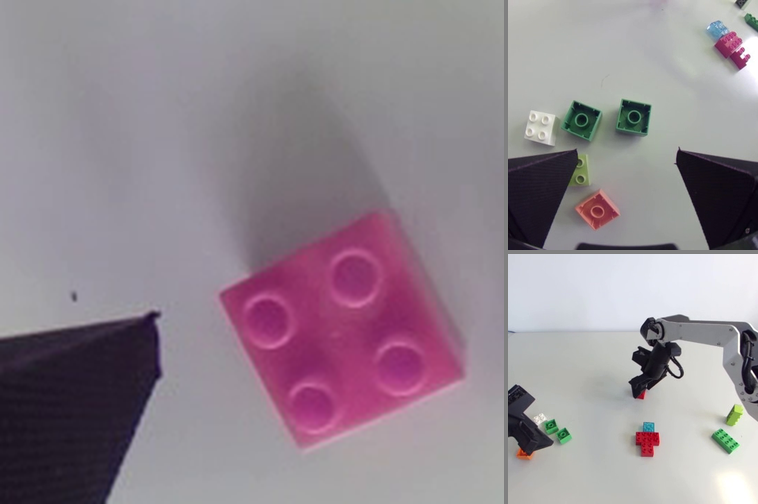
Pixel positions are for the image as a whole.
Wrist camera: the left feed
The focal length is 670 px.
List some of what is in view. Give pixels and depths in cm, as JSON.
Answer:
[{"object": "pink brick", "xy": [344, 329], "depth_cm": 11.0}]

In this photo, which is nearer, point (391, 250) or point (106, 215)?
point (391, 250)

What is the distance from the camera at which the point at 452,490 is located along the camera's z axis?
12.2cm

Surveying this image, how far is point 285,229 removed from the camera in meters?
0.128

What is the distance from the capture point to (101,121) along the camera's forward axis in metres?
0.140

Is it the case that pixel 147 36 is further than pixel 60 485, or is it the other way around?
pixel 147 36

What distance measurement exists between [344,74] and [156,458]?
0.090 m

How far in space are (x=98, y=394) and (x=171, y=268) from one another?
1.84 inches

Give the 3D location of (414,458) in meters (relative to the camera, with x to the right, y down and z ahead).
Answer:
(0.030, 0.041, 0.123)

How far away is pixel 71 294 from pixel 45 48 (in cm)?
5.6

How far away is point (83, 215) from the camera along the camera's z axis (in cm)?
14.3

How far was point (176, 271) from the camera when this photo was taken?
0.137 metres

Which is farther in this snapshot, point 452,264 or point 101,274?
point 101,274

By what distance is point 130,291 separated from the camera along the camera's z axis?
0.141 m

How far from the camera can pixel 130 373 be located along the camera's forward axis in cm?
10.5

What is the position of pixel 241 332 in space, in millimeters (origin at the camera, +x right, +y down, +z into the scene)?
(-2, 14, 114)

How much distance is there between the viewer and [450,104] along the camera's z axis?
11.6cm

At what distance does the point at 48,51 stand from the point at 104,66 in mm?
17
